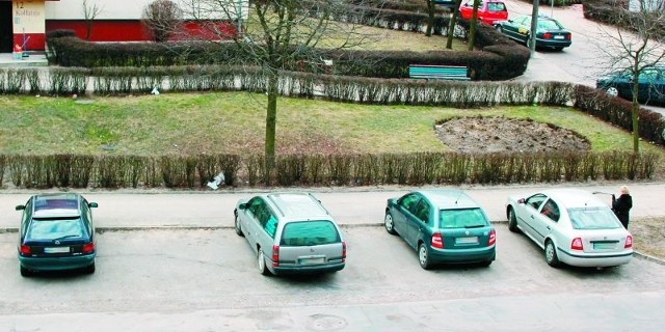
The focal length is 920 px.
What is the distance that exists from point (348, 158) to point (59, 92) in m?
10.6

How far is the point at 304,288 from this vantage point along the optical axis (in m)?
16.7

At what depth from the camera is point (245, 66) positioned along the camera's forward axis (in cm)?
2616

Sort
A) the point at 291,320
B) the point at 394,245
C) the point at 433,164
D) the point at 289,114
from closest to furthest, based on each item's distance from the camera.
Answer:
the point at 291,320, the point at 394,245, the point at 433,164, the point at 289,114

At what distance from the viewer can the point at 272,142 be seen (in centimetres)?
2356

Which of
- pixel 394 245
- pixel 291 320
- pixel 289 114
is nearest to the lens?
pixel 291 320

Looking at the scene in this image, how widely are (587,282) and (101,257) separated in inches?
369

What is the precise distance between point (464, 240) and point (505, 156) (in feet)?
21.2

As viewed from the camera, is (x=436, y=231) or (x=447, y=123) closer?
(x=436, y=231)

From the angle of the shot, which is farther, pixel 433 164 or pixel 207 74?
pixel 207 74

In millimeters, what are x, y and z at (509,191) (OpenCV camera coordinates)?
(4471, 642, 23281)

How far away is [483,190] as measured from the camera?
76.5 feet

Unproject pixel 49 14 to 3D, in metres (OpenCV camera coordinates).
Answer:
(-11.32, -6.08, 36.88)

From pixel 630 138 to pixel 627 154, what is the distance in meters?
4.20

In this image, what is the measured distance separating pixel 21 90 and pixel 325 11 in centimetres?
1042

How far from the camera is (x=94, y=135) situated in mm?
25703

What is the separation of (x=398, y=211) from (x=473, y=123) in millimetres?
10068

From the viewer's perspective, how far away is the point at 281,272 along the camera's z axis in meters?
16.4

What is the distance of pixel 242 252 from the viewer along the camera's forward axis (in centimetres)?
1827

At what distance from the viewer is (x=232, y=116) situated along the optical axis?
27.3 metres

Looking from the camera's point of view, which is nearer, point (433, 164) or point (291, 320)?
point (291, 320)

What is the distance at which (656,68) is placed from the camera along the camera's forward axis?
87.9 feet

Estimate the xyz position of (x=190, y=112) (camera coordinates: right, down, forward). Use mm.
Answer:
(-4201, -1585, 27328)
